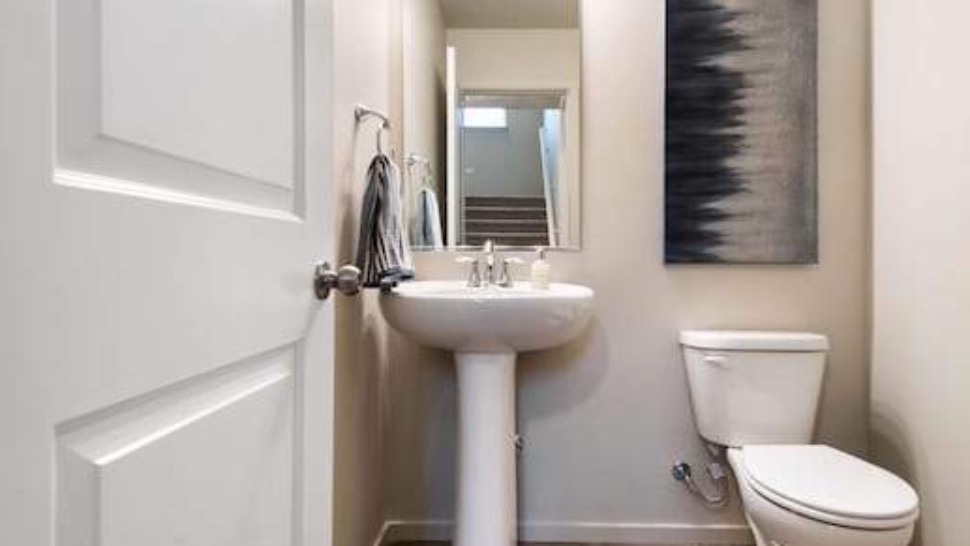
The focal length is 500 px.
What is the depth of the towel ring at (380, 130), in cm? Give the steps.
Endpoints: (375, 109), (376, 153)
True span: about 12.4 cm
Span in the image = sqrt((376 - 375)^2 + (153 - 109)^2) = 44 px
Distance = focal length * true span / span in the image = 500 * 12.4 / 44 = 140.9 cm
